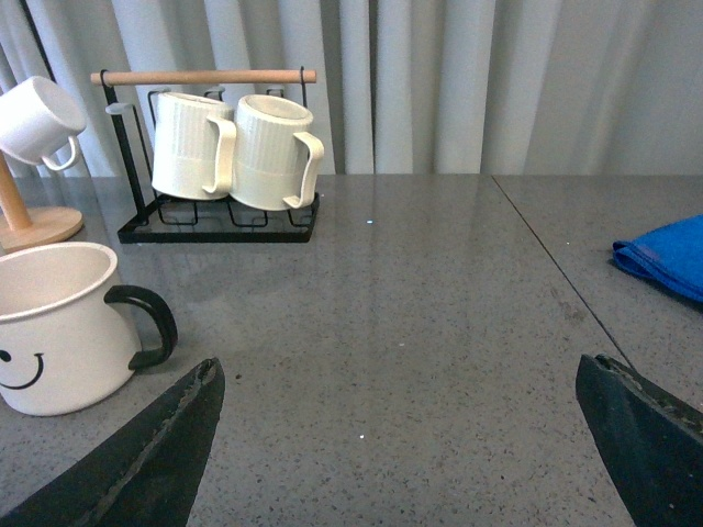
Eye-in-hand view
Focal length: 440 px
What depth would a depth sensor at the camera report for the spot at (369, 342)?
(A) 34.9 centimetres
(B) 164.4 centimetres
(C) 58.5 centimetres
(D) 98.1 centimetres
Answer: A
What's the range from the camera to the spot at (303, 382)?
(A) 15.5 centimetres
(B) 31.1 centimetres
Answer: B
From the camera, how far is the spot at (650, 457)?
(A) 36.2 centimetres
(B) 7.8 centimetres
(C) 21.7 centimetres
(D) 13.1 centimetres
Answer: B
